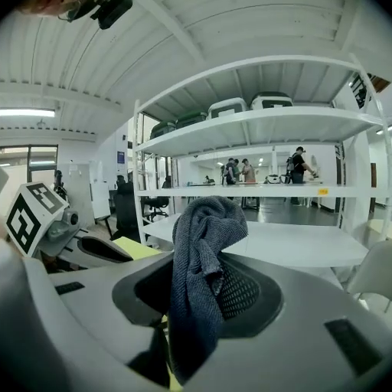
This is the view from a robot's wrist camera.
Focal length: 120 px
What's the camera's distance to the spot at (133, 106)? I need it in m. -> The spot at (133, 106) sits about 1.841 meters away.
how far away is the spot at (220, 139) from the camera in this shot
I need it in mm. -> 937 millimeters, roughly.
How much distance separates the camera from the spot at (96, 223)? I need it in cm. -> The depth is 281.2 centimeters.
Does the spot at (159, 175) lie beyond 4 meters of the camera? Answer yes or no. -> yes
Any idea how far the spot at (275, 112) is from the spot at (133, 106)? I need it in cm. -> Just about 258.0 centimeters.
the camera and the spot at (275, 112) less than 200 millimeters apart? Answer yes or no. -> no
